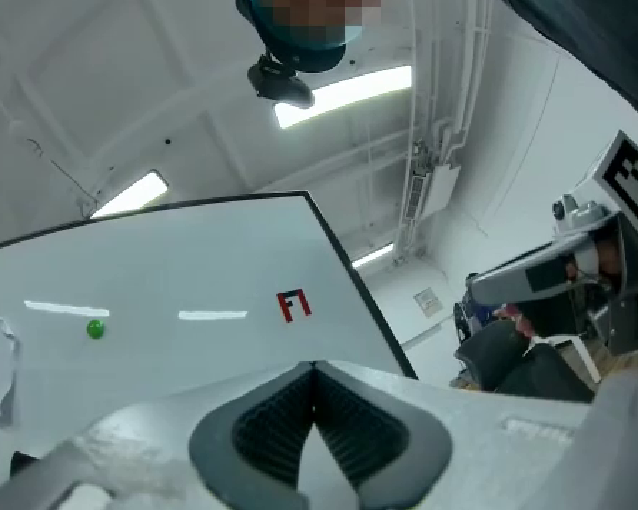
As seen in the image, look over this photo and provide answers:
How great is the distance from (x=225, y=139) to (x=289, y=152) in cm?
79.3

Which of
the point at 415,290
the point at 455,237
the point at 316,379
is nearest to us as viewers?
the point at 316,379

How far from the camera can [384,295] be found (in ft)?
15.632

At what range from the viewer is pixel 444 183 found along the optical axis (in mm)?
2990

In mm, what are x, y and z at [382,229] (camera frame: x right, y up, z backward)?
(1286, 516, -4259)

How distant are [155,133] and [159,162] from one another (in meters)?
0.346

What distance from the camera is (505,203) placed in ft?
8.259

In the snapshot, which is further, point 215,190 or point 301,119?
point 215,190

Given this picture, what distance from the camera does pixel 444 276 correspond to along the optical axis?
4.820 metres

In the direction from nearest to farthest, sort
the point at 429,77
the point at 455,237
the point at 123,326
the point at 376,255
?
the point at 123,326 → the point at 429,77 → the point at 376,255 → the point at 455,237

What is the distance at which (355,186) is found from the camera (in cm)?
319.1

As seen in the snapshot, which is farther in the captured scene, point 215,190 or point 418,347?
point 418,347

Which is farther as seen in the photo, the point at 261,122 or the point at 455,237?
the point at 455,237

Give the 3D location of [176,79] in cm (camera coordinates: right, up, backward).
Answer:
(-133.7, 168.6, -145.3)

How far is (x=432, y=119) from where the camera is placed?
2.356 m

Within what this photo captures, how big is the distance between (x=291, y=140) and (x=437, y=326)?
14.871 ft

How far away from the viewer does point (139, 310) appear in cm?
28.9

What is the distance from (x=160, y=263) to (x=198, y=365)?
0.699ft

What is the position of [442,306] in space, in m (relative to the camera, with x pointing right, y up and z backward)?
(2.795, -1.167, -4.491)

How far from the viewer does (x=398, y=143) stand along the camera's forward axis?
2.850 m

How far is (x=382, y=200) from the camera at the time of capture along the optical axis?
3.644 m

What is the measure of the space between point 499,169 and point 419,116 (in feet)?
4.310

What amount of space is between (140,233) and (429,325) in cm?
508.0
